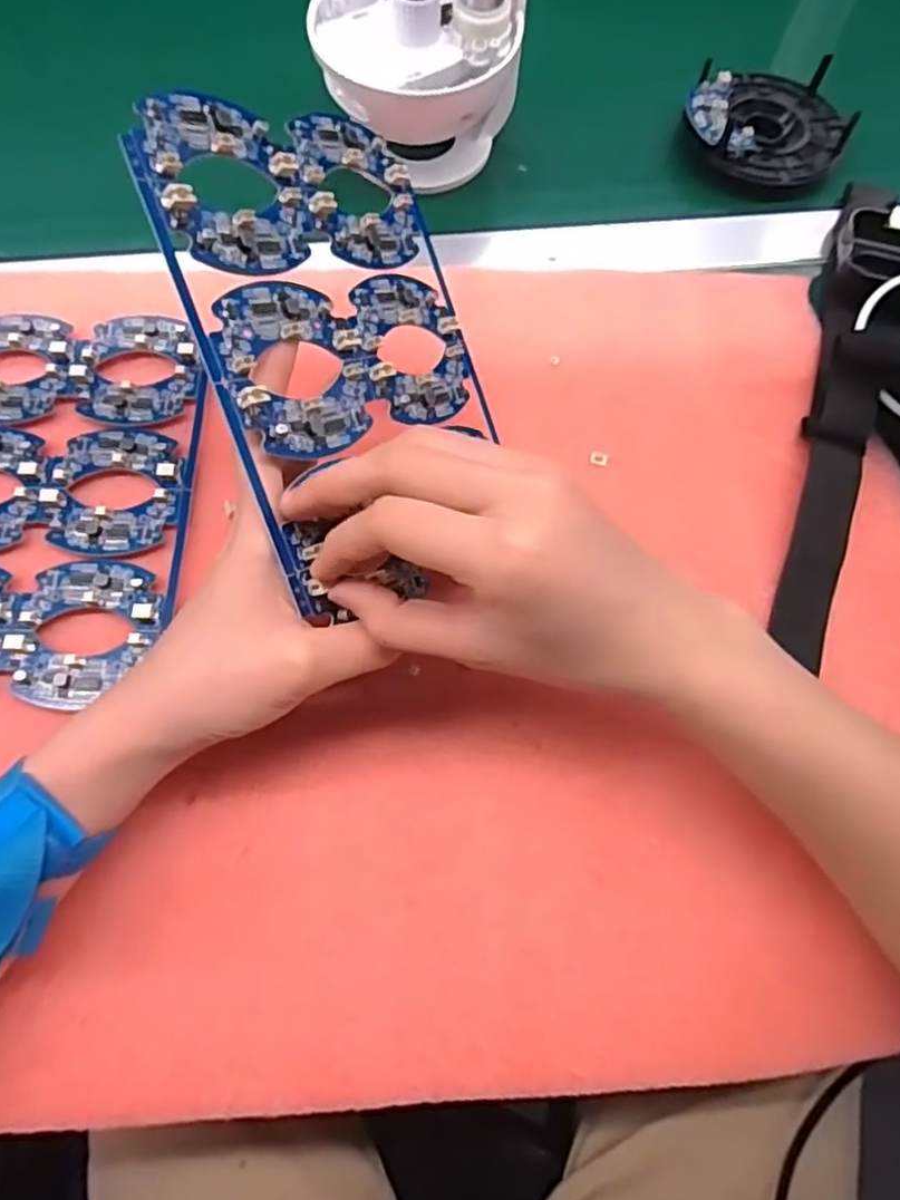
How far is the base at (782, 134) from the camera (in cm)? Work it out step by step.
Edges: (682, 117), (859, 115)
Physical size ≈ 11.4 cm
Size in pixels = √((859 - 682)² + (117 - 115)²) = 177 px
Focal length ≈ 710 px
Depth = focal length · physical size / size in pixels = 710 · 11.4 / 177 = 45.7 cm
